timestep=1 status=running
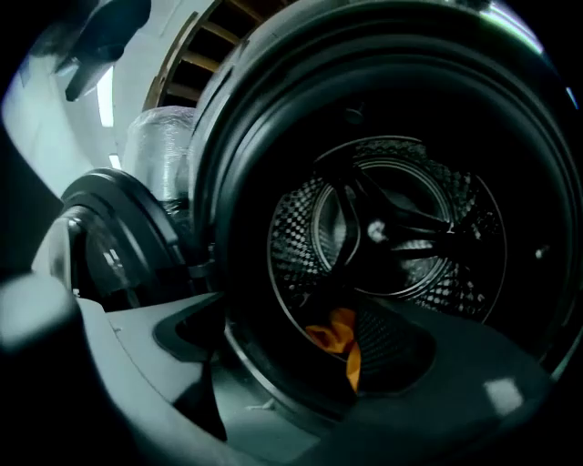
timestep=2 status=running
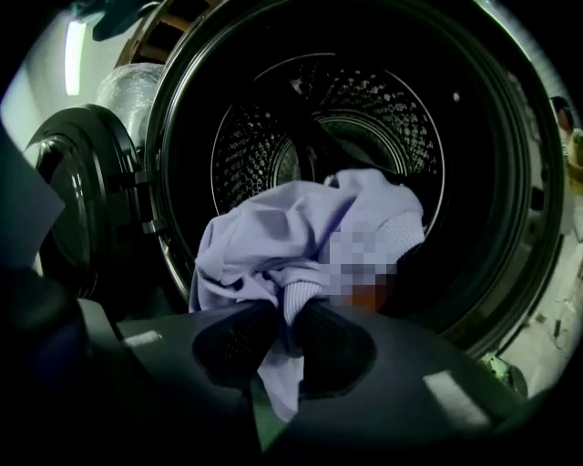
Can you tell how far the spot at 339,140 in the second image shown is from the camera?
Approx. 415 millimetres.
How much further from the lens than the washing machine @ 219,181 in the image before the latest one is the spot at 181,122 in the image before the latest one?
Approx. 215 millimetres.
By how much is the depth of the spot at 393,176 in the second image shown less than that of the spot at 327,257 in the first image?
175 millimetres.
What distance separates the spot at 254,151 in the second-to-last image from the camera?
Approx. 106 millimetres.
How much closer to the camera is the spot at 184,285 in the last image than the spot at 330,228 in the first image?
344 millimetres.
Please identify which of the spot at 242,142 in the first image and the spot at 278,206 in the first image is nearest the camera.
The spot at 242,142 in the first image.
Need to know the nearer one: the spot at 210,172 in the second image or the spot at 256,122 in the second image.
The spot at 210,172 in the second image.
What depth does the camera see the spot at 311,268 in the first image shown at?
Approx. 534 millimetres.
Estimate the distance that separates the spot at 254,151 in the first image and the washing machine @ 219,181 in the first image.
Approx. 69 millimetres.
